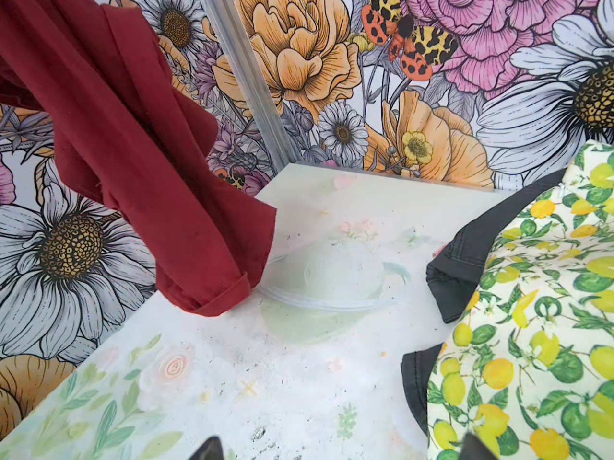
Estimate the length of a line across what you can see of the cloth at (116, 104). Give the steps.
Physical size ~ 14.4 cm
Endpoints: (55, 157), (165, 62)
Size in pixels = sqrt((165 - 55)**2 + (157 - 62)**2) = 145 px
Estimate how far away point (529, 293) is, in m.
0.263
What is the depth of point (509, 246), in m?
0.345
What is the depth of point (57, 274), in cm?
52.4
